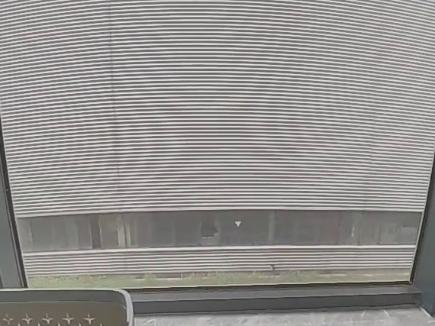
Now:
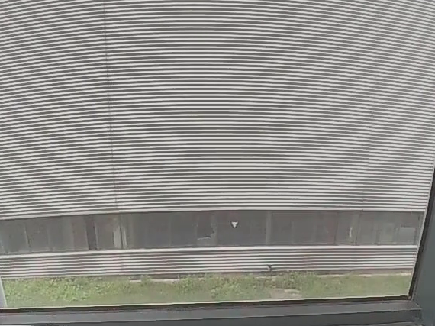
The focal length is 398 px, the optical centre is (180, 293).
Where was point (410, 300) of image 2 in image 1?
[411, 285]
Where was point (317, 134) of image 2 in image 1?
[327, 132]
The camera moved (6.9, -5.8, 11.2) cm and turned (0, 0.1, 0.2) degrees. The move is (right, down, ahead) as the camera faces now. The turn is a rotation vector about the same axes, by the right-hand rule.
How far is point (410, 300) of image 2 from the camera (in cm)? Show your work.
In image 1: (411, 285)
Lens distortion: too large to triangulate
Estimated depth ≈ 124.3 cm
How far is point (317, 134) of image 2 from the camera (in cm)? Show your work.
In image 1: (327, 132)
Lens distortion: too large to triangulate
Estimated depth ≈ 103.1 cm
